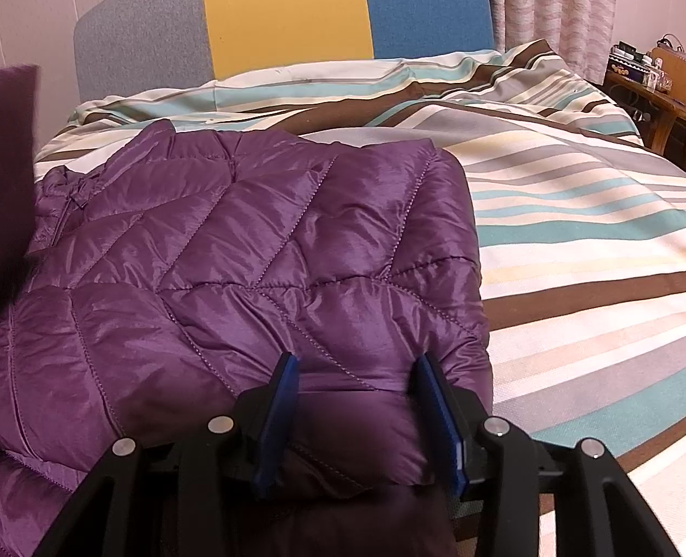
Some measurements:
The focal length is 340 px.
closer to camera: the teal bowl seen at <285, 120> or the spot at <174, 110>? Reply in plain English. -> I can't find the teal bowl in this picture.
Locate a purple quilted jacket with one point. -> <245, 266>
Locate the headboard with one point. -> <289, 10>
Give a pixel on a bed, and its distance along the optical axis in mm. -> <601, 255>, 159 millimeters
